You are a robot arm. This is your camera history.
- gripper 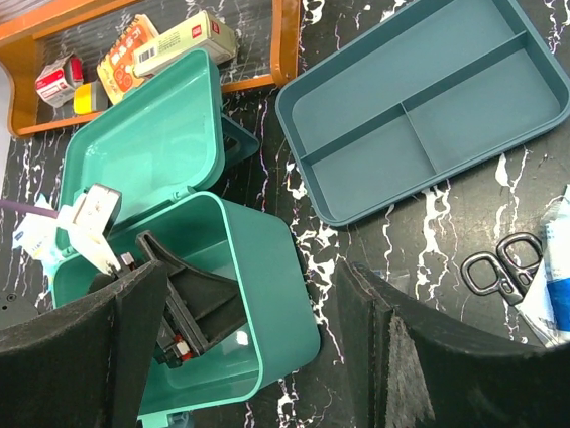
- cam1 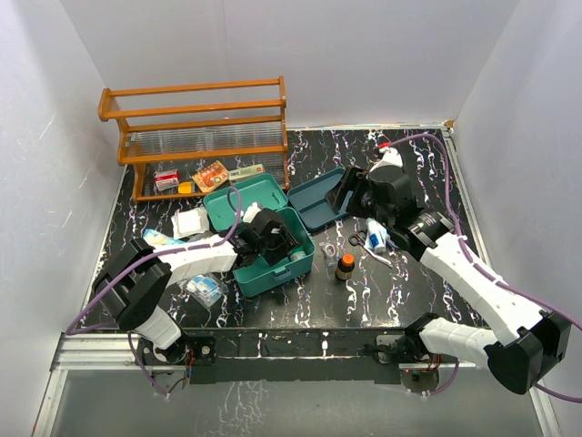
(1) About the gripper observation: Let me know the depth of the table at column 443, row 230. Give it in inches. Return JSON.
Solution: {"value_in": 13.5}
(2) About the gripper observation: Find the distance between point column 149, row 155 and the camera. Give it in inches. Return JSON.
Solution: {"value_in": 16.0}
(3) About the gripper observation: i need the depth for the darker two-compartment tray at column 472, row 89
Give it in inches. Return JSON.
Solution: {"value_in": 13.6}
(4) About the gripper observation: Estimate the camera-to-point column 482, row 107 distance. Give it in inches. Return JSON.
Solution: {"value_in": 13.4}
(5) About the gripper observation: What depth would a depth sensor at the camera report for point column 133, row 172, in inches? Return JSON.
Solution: {"value_in": 16.3}
